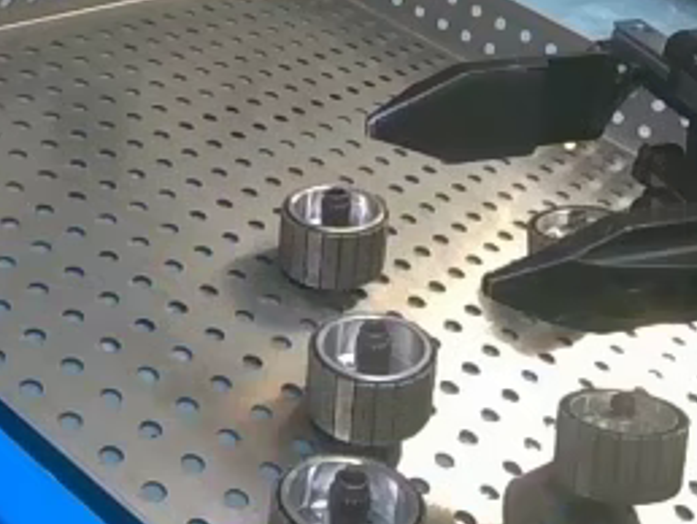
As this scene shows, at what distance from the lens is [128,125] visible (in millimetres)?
413

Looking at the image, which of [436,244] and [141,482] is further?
[436,244]

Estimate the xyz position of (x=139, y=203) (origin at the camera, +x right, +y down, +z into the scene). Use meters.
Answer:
(-0.075, -0.021, 0.372)

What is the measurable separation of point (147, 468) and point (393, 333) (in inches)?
3.29

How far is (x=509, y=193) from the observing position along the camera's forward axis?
0.457 metres

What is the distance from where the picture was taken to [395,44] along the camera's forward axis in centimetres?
56.6

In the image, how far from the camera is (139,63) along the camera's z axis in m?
0.461

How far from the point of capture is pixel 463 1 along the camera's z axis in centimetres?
58.2

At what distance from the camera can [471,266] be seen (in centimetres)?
40.1

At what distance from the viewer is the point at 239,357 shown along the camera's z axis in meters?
0.318

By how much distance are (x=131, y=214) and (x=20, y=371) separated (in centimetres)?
9.3

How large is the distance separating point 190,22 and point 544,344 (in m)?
0.247

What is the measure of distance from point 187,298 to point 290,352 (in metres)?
0.037

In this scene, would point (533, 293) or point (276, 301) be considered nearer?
point (533, 293)

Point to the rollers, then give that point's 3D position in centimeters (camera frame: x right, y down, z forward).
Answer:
(366, 374), at (0.4, 3.2, 30.8)

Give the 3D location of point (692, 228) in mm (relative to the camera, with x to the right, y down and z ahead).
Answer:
(77, -8, 247)

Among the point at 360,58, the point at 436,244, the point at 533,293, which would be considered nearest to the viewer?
the point at 533,293

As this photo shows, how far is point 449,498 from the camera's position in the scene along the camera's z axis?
0.296 meters
